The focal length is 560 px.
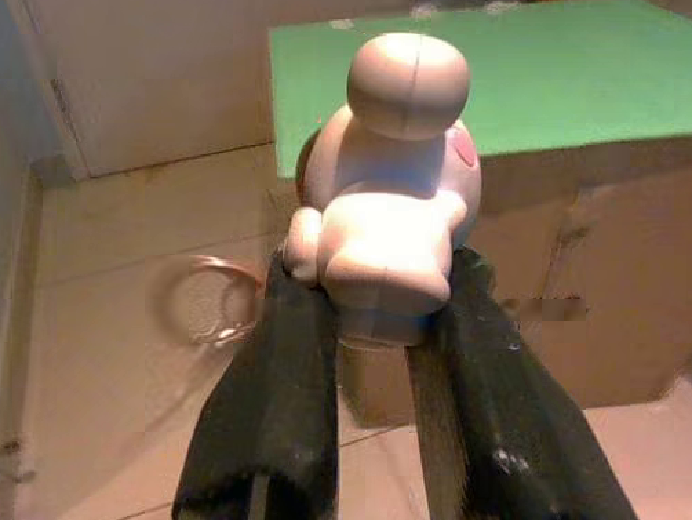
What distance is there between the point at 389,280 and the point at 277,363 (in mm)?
19

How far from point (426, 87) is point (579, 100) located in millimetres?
596

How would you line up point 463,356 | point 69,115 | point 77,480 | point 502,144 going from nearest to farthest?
1. point 463,356
2. point 502,144
3. point 77,480
4. point 69,115

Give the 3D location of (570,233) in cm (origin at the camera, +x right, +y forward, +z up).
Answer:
(24.5, 62.4, 2.8)

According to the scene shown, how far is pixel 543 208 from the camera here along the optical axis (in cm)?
59.1

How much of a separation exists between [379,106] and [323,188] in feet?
0.057

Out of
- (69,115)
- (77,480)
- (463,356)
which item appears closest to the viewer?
(463,356)

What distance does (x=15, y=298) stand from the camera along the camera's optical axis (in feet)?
3.169

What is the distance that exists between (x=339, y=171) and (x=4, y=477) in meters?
0.917

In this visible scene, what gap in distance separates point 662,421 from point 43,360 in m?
1.011

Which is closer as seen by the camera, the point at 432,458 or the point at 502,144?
the point at 432,458

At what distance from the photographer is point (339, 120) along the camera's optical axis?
0.091 meters

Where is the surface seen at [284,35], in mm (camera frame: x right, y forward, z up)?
(-89, 799, 325)

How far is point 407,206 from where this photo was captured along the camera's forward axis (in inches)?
3.33

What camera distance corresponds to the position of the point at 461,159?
8.8 centimetres

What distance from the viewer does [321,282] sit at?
8.3 cm

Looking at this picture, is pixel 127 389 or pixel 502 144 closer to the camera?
pixel 502 144

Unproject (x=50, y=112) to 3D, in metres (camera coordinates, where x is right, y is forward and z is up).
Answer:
(-0.633, 1.168, 0.315)

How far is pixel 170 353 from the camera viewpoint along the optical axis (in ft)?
3.165

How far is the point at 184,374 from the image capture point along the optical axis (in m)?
0.937

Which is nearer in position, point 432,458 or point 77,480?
point 432,458

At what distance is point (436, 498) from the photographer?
0.078 m
